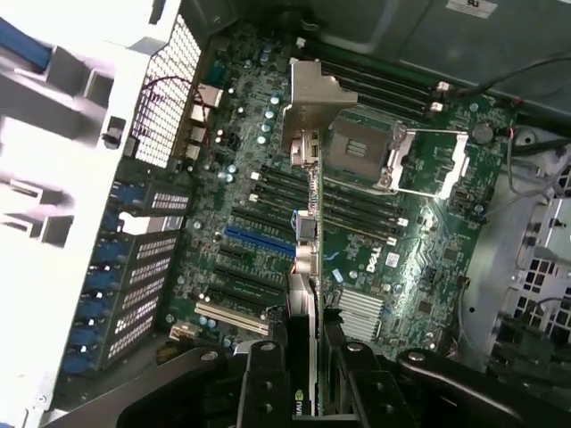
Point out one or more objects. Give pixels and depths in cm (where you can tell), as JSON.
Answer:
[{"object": "motherboard", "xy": [224, 169], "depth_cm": 35.8}, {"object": "gpu", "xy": [307, 293], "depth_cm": 14.5}, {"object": "CPU socket", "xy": [366, 152], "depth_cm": 35.1}, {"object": "bracket", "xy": [312, 94]}]

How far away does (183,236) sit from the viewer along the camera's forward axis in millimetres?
361

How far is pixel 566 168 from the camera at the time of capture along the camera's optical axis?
352mm

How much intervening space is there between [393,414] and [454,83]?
0.358 m

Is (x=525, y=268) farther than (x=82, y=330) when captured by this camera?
Yes

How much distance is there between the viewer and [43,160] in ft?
1.238

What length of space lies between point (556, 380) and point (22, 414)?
0.380 meters

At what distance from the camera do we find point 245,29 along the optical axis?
0.356 meters

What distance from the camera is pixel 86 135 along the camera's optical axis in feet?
1.237

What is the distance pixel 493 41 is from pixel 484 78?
0.198 feet

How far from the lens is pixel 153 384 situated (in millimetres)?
85

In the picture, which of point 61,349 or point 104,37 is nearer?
point 61,349

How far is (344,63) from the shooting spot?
0.351 m

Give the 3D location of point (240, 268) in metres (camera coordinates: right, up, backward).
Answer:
(-0.045, -0.051, -0.358)

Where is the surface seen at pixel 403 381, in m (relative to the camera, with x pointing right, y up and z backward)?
(0.033, -0.046, -0.098)

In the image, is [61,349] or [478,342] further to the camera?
[478,342]

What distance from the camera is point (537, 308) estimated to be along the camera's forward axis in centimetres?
33.4

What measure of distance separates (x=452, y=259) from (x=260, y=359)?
0.308 m
